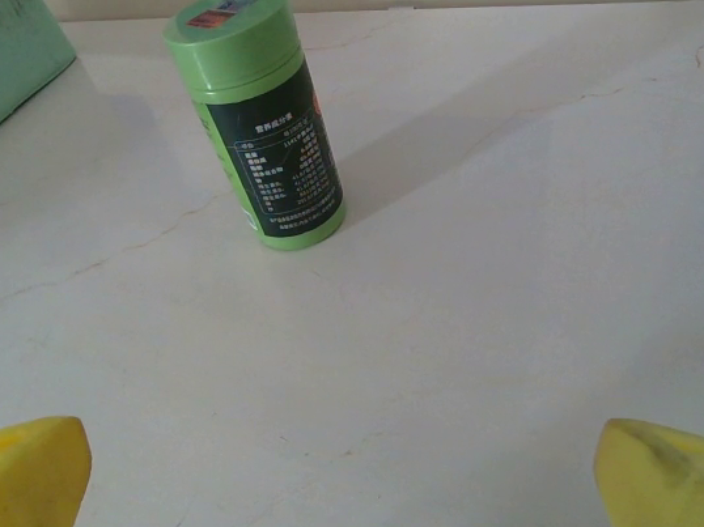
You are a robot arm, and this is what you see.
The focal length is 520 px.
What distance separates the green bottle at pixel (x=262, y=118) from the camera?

The camera is separated from the green bottle at pixel (x=262, y=118) by 19.8 cm.

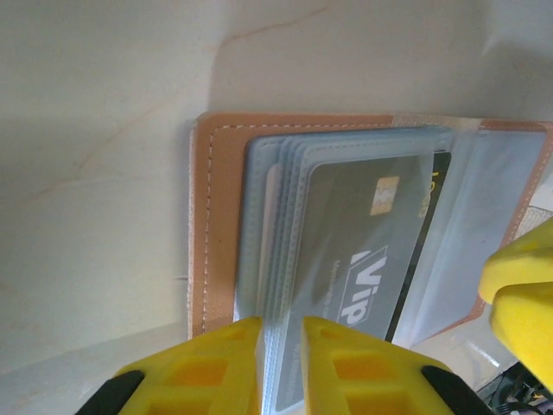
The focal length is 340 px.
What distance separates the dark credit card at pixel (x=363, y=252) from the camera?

The camera is separated from the dark credit card at pixel (x=363, y=252) by 10.2 cm.

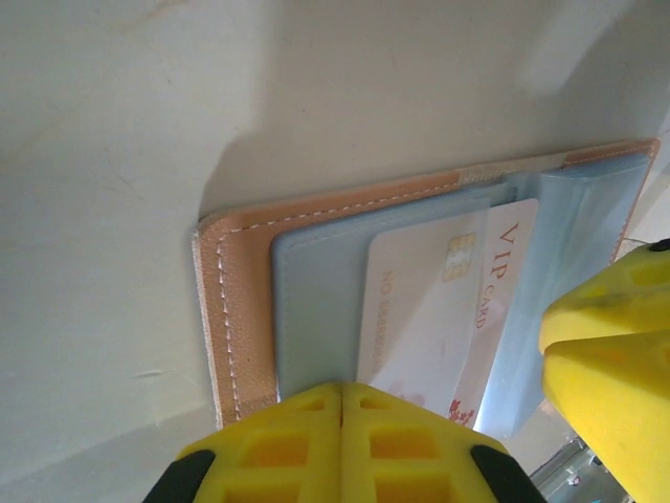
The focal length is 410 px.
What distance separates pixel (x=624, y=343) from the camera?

The camera is separated from pixel (x=624, y=343) by 8.6 cm.

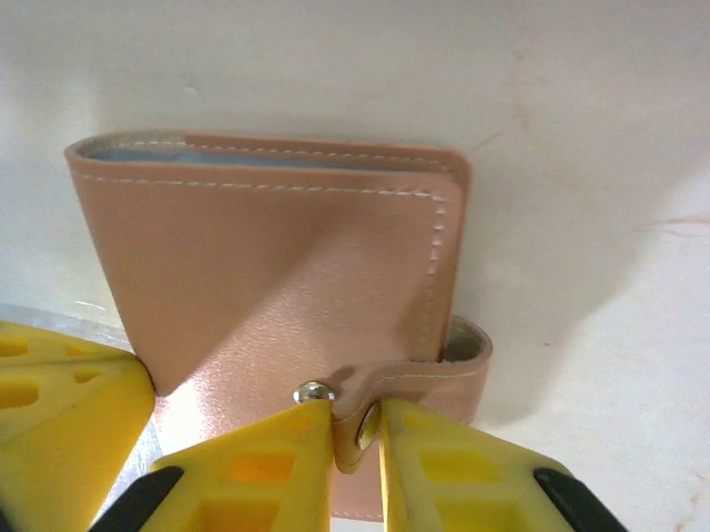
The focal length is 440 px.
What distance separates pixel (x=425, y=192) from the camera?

The camera is separated from pixel (x=425, y=192) by 7.2 cm.

